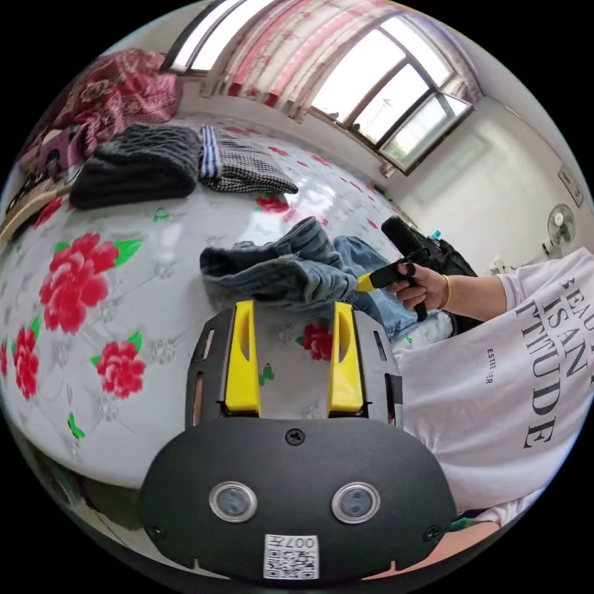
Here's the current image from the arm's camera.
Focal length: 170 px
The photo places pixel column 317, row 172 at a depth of 108 cm.
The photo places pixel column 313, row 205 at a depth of 70 cm.
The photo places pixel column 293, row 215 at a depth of 57 cm.
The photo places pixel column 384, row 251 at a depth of 84 cm.
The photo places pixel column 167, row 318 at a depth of 23 cm.
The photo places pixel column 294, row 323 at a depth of 35 cm.
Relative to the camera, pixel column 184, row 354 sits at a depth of 22 cm.
